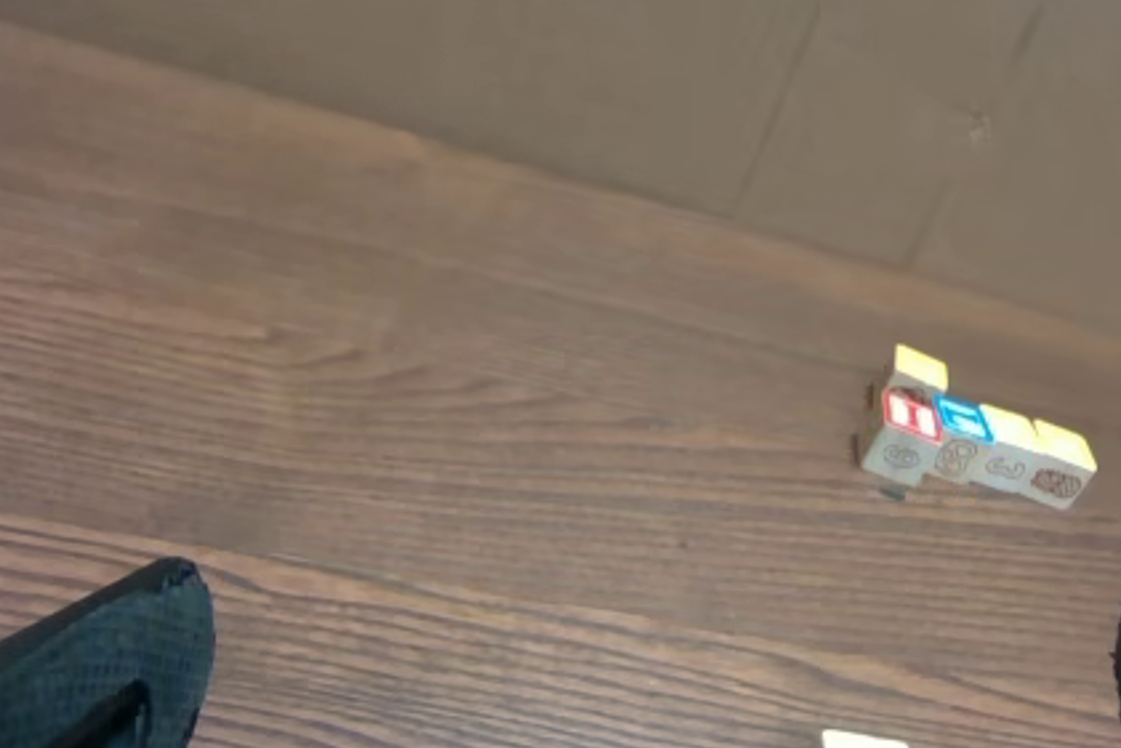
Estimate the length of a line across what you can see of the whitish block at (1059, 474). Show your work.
Real size ≈ 3.8 cm
Edge pixels: (1053, 503), (1069, 433)
Size in the image = √((1069 − 1053)² + (503 − 433)²) = 72 px
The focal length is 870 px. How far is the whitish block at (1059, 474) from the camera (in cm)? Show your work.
Depth = focal length × real size / size in the image = 870 × 3.8 / 72 = 45.9 cm
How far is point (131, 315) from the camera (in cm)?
35.2
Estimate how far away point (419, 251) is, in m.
0.466
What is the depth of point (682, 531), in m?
0.351
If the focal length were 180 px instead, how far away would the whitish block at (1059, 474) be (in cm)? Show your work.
Depth = focal length × real size / size in the image = 180 × 3.8 / 72 = 9.5 cm
